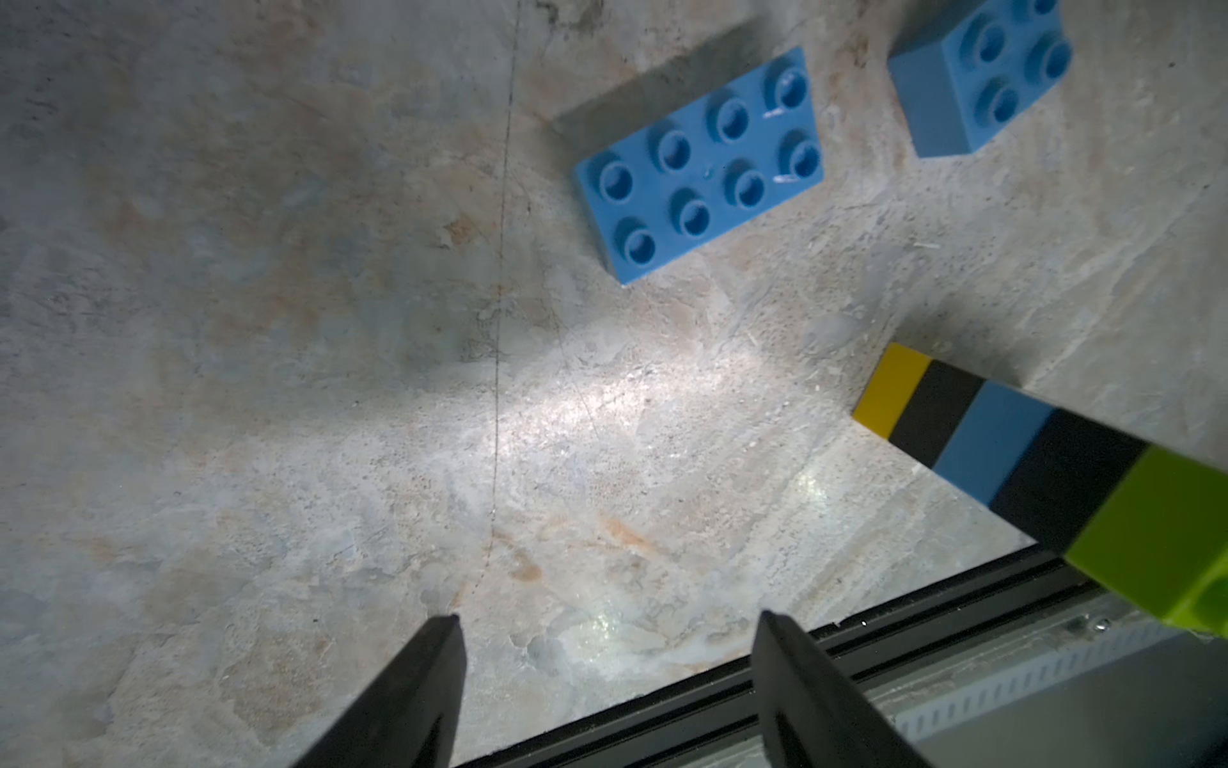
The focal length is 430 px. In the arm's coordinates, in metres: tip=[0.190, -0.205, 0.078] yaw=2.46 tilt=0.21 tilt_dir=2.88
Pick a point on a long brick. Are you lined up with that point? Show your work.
Long brick: at (696, 167)
Going straight down, the gripper lands at: (570, 462)
Error right in the picture: about 0.034 m
Error up in the picture: about 0.090 m
Picture right, in the arm's axes = (cos(yaw), sin(yaw)) = (cos(2.46), sin(2.46)) = (-0.777, 0.630)
Picture up, in the arm's axes = (-sin(yaw), cos(yaw)) = (-0.630, -0.777)
Move = error right * picture right + error up * picture up = 0.034 * (-0.777, 0.630) + 0.090 * (-0.630, -0.777) = (-0.083, -0.049) m
Target = tip + move = (0.190, -0.205) + (-0.083, -0.049) = (0.107, -0.254) m
Distance to move = sqrt((-0.083)^2 + (-0.049)^2) = 0.096 m
Lined up (within 0.02 m)? 0.096 >= 0.02, so no
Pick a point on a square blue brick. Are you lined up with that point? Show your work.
Square blue brick: at (977, 79)
Going straight down, the gripper lands at: (570, 462)
Error right in the picture: about 0.113 m
Error up in the picture: about 0.112 m
Picture right, in the arm's axes = (cos(yaw), sin(yaw)) = (cos(2.46), sin(2.46)) = (-0.777, 0.630)
Picture up, in the arm's axes = (-sin(yaw), cos(yaw)) = (-0.630, -0.777)
Move = error right * picture right + error up * picture up = 0.113 * (-0.777, 0.630) + 0.112 * (-0.630, -0.777) = (-0.158, -0.016) m
Target = tip + move = (0.190, -0.205) + (-0.158, -0.016) = (0.032, -0.221) m
Distance to move = sqrt((-0.158)^2 + (-0.016)^2) = 0.159 m
Lined up (within 0.02 m)? 0.159 >= 0.02, so no
